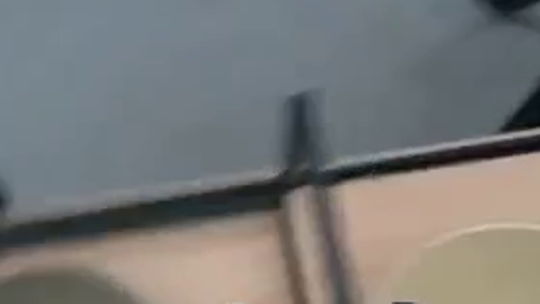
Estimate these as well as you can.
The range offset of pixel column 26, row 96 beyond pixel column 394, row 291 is 1.11 m.
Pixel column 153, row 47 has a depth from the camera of 1.49 m.
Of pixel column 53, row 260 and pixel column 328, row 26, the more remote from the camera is pixel column 328, row 26.
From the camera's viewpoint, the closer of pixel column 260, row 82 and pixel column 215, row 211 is pixel column 215, row 211.
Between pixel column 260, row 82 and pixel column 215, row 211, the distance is 1.02 m.
